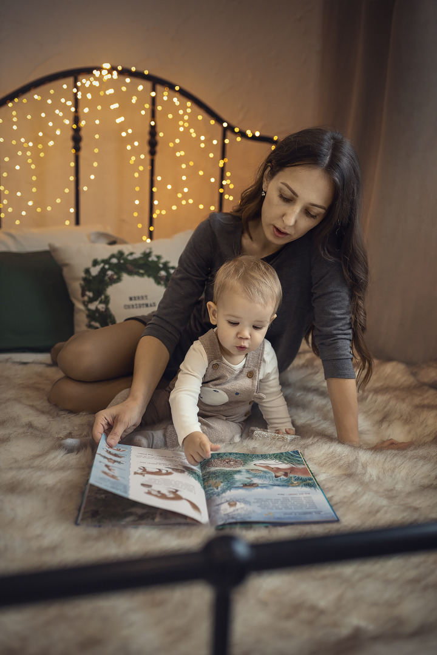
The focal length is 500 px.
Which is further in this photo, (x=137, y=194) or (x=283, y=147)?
(x=137, y=194)

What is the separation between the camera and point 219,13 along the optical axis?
6.44 feet

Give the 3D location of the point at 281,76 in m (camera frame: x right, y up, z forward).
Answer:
(0.26, 1.05, 2.07)

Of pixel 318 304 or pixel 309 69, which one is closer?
pixel 318 304

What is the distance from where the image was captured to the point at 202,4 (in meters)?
1.94

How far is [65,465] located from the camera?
2.98 feet

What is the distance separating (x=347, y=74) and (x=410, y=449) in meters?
1.46

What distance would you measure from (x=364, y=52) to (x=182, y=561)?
1792mm

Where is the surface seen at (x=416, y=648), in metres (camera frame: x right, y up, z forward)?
(0.22, -0.36, 0.55)

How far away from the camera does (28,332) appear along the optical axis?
1514mm

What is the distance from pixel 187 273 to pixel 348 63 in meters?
1.18

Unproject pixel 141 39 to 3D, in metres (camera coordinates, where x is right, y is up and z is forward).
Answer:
(-0.30, 1.10, 1.90)

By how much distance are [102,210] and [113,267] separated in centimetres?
57

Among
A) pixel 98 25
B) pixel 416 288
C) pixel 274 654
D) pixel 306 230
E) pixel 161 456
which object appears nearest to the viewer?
pixel 274 654

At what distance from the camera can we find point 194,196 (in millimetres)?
2125

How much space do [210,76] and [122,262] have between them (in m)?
0.96

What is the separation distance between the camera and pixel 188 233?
177cm

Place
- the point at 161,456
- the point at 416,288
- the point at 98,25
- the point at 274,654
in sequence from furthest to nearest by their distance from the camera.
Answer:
the point at 98,25 > the point at 416,288 > the point at 161,456 > the point at 274,654

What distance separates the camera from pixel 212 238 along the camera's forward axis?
4.16ft

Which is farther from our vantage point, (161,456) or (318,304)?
(318,304)

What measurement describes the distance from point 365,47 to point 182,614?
179 cm

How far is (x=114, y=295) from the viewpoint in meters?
1.54

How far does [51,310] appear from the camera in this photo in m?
1.56
